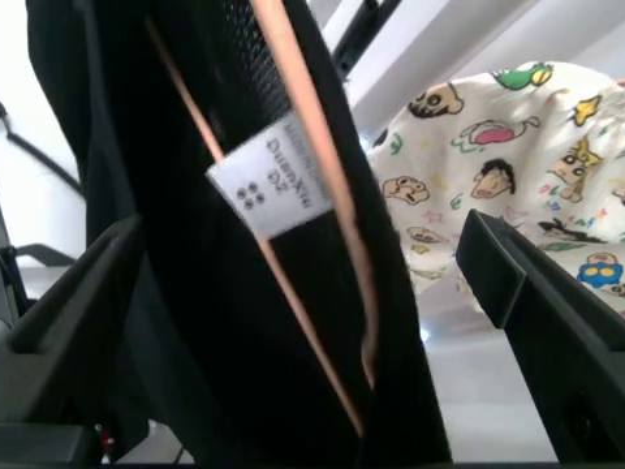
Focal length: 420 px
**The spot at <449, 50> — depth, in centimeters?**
107.4 centimeters

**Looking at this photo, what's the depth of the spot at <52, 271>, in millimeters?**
818 millimeters

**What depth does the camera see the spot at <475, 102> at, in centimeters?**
36.1 centimeters

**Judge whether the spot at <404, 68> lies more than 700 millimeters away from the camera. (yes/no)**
yes

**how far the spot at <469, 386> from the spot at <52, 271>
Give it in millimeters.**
1066 millimeters

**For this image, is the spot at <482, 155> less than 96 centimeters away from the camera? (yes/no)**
yes

